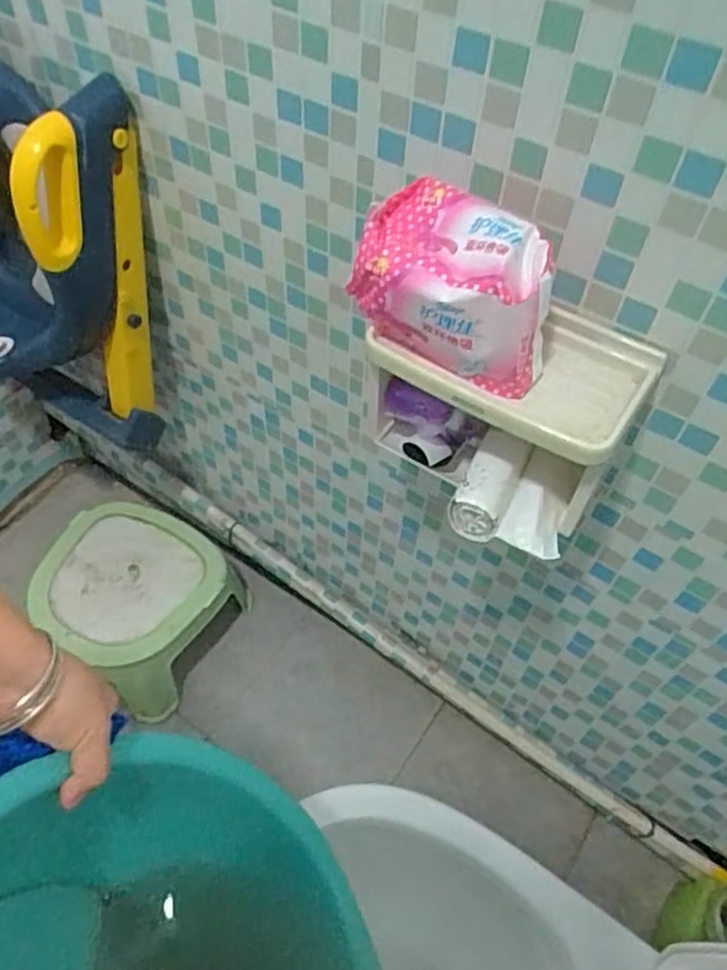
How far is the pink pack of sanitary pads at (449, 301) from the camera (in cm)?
53.7
